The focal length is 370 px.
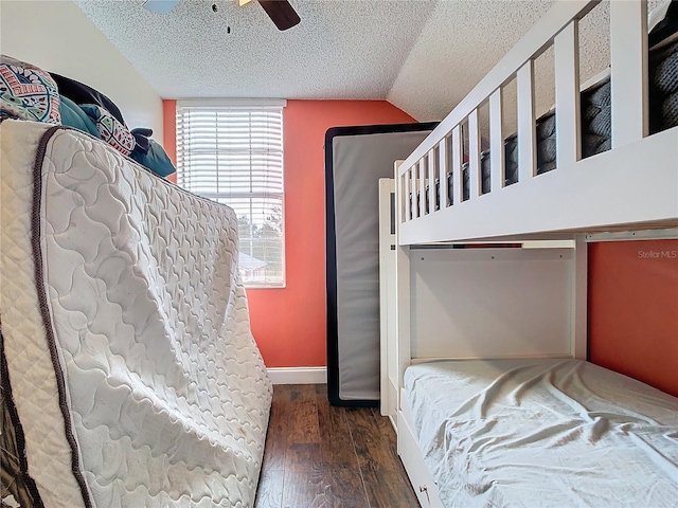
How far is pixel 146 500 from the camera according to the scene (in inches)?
37.7

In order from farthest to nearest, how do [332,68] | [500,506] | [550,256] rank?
[332,68], [550,256], [500,506]

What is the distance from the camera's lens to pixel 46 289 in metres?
0.79

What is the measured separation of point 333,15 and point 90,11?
1193 millimetres

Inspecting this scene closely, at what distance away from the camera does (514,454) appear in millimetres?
951

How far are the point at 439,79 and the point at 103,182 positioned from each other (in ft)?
6.81

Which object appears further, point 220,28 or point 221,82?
point 221,82

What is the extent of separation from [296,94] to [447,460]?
2528 millimetres

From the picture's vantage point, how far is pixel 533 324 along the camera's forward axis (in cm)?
188

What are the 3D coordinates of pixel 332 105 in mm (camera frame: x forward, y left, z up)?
(2873, 53, 1141)

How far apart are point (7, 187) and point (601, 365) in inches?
89.4

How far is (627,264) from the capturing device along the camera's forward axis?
5.31 feet

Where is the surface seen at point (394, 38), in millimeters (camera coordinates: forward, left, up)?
(2096, -311, 1206)

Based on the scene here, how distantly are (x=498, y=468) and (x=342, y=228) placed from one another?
5.59ft

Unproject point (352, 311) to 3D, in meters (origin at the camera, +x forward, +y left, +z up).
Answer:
(2.44, -0.09, -0.38)

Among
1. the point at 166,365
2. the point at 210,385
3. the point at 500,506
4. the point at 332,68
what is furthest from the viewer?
the point at 332,68

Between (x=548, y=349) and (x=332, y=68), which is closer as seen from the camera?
(x=548, y=349)

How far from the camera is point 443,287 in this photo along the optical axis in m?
1.88

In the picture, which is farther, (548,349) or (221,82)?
(221,82)

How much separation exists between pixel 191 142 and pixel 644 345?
2969 mm

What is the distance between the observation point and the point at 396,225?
195cm

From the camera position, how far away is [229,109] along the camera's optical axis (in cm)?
284

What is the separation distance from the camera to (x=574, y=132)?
25.1 inches
